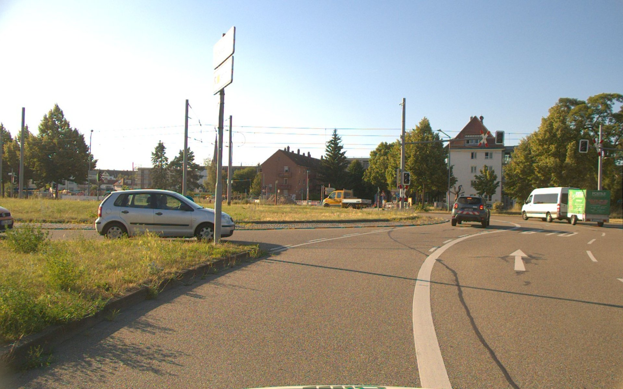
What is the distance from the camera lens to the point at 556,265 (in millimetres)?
12758

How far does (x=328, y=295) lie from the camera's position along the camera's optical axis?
7913 millimetres

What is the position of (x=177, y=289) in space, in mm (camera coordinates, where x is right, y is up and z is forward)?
(-2053, -1382, 7701)

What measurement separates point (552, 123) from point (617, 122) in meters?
7.53

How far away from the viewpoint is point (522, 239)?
2033 centimetres

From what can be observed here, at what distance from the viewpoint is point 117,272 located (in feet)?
25.2

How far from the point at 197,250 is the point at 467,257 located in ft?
23.6

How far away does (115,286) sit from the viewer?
21.9 feet

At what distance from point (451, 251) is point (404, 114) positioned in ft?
88.2

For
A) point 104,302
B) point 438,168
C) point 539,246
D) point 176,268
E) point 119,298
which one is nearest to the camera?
point 104,302

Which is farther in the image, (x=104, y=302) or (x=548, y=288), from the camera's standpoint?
(x=548, y=288)

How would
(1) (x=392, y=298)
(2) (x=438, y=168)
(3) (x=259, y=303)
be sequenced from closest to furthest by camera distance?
(3) (x=259, y=303) → (1) (x=392, y=298) → (2) (x=438, y=168)

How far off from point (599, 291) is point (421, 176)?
203ft

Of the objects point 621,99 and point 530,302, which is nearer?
point 530,302

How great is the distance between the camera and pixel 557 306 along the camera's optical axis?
7.85 metres

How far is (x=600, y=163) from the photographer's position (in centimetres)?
5697

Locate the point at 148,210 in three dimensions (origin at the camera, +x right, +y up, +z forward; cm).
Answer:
(-466, -50, 1447)

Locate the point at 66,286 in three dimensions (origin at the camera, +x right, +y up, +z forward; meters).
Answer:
(-3.05, -1.11, 6.39)

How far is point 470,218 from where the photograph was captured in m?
27.1

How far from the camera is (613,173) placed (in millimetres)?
59921

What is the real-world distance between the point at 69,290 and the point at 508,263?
33.2ft

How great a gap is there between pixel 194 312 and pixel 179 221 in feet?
28.2

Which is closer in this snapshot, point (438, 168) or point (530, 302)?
point (530, 302)
